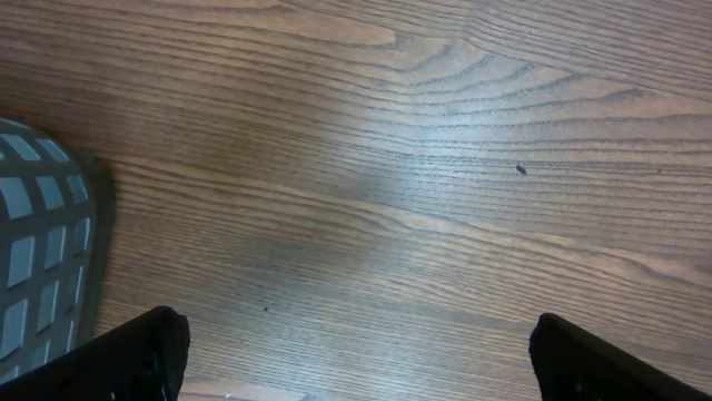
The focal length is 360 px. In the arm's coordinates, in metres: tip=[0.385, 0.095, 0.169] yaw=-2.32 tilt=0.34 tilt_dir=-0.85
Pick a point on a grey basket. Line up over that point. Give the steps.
Grey basket: pixel (50, 213)
Going straight down, the gripper lands at: (348, 218)
Offset right in the picture ~ -0.152 m
Offset up in the picture ~ 0.015 m
Picture right, in the arm's axes = (cos(yaw), sin(yaw)) = (cos(-2.32), sin(-2.32)) = (-0.681, -0.732)
Picture up, in the arm's axes = (-sin(yaw), cos(yaw)) = (0.732, -0.681)
Move = offset right * picture right + offset up * picture up = -0.152 * (-0.681, -0.732) + 0.015 * (0.732, -0.681) = (0.114, 0.101) m
Goal = tip + move = (0.385, 0.095) + (0.114, 0.101) = (0.499, 0.196) m
Length of the move = sqrt(0.114**2 + 0.101**2) = 0.152 m
Lined up before moving (within 0.02 m)? 0.152 >= 0.02, so no
